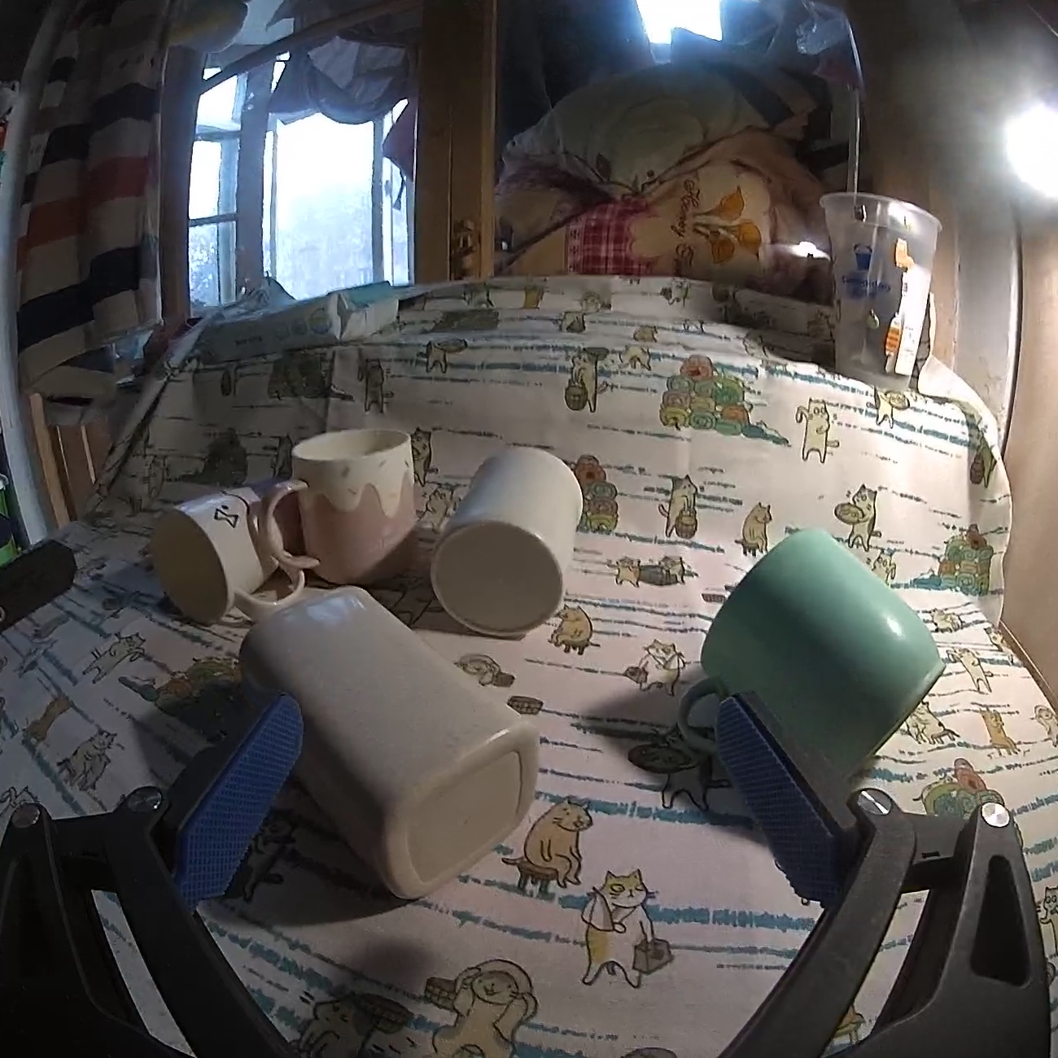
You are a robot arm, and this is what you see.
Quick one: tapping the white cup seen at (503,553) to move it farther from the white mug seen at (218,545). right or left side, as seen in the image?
left
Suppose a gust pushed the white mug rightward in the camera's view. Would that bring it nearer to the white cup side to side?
yes
